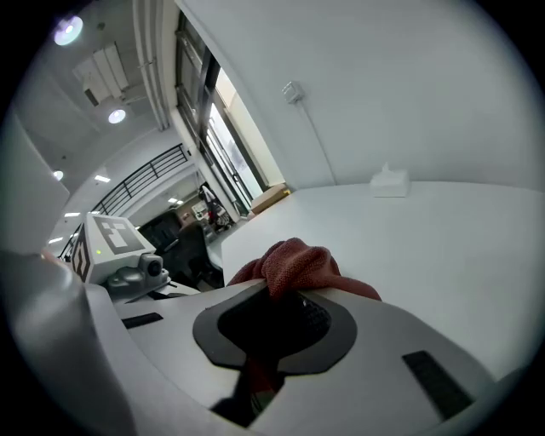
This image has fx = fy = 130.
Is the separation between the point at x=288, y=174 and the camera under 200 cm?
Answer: yes
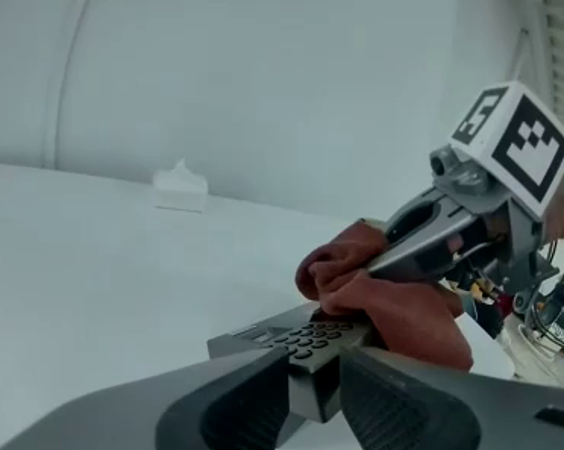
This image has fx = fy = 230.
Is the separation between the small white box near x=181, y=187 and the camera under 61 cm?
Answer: yes
